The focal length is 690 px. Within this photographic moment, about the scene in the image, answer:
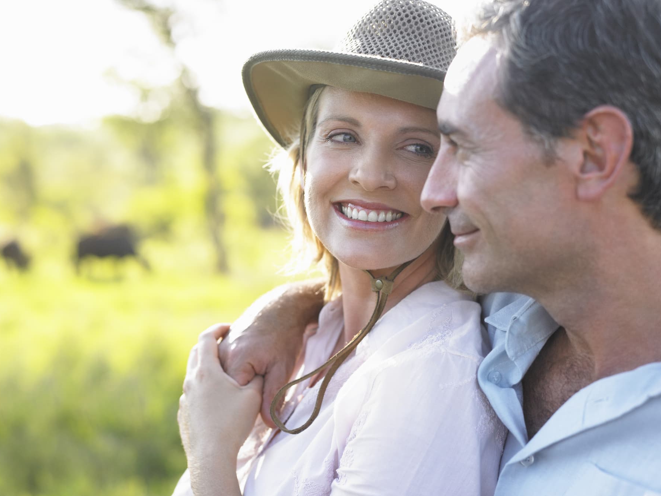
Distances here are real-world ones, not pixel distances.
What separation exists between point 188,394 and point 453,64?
126 centimetres

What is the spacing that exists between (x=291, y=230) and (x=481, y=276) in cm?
150

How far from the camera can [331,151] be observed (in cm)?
196

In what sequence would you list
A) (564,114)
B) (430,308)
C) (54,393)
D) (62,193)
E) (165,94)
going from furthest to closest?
(62,193) > (165,94) > (54,393) > (430,308) > (564,114)

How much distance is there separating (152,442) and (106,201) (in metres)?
34.5

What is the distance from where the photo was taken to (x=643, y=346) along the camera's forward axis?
1485 mm

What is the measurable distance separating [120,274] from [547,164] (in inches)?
642

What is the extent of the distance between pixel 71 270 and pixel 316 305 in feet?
51.2

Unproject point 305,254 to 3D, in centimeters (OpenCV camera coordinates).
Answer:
(-10, 3, 262)

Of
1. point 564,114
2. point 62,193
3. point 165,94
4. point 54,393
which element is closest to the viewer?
point 564,114

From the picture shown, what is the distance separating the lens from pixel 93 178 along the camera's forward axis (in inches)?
1545

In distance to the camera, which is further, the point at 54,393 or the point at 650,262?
the point at 54,393

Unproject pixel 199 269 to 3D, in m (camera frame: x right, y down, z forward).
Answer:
(-3.77, 0.61, 19.81)

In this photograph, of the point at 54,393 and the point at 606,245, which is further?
the point at 54,393

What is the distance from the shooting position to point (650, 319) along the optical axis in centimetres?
147

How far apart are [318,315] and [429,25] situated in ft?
3.61

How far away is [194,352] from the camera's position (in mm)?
2269

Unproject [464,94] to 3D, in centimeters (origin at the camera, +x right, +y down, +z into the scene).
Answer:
(29, -33, 150)

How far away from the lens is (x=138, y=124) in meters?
22.7

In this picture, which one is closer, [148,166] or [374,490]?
[374,490]

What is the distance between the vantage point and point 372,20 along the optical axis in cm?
192

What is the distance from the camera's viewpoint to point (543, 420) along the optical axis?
5.41 feet

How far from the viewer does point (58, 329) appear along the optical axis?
781cm
